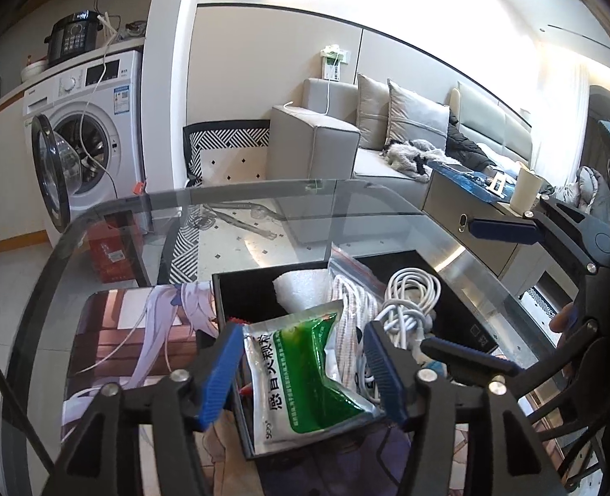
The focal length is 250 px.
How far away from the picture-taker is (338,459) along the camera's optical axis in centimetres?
12.9

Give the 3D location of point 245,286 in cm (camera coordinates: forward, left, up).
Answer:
(17.3, 4.2, -2.7)

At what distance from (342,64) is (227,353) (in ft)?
5.700

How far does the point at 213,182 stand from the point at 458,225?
1.415 metres

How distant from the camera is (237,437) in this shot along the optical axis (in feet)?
0.445

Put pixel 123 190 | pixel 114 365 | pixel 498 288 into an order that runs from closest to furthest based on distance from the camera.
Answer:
pixel 114 365
pixel 498 288
pixel 123 190

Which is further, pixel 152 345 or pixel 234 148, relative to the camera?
pixel 234 148

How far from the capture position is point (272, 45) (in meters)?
1.133

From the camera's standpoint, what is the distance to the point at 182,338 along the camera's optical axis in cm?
19.6

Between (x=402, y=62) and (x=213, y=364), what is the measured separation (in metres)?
2.030

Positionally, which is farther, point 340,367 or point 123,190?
point 123,190

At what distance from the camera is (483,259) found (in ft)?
2.135

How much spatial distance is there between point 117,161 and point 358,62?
150.4 cm

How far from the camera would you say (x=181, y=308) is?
0.729 feet

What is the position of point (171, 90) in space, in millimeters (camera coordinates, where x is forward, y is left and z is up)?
(751, 517, 625)

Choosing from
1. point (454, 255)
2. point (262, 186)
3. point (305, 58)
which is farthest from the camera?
point (305, 58)

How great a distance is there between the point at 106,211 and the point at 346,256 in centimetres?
44.7

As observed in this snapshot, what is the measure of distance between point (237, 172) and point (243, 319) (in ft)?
5.017

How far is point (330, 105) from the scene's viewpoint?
1.347 metres

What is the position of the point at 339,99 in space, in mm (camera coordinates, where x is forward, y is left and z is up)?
(1338, -209, 898)

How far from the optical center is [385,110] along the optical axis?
1.258 m

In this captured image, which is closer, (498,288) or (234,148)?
(498,288)

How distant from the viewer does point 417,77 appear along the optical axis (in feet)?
4.756
